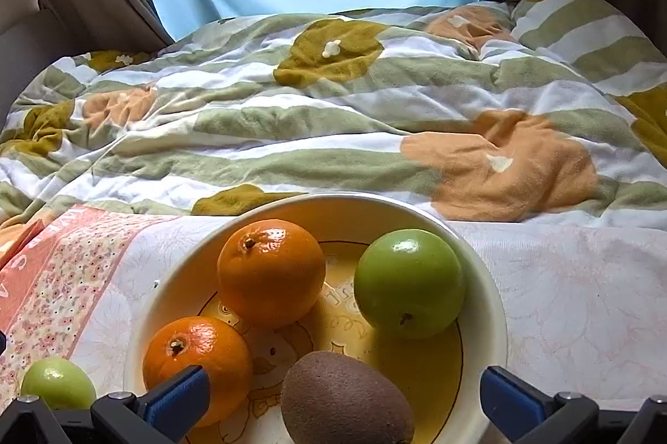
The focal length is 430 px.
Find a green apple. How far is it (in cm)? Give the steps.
Pixel: (409, 284)
Opposite edges: (353, 284), (466, 284)
Apparent span = 466 - 353 = 113 px
Physical span ≈ 5.5 cm
Distance = focal length × physical span / apparent span = 430 × 5.5 / 113 = 20.9 cm
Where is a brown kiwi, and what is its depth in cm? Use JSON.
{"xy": [347, 420], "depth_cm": 16.6}
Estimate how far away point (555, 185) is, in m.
0.515
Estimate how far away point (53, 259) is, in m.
0.353
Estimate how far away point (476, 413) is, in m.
0.164
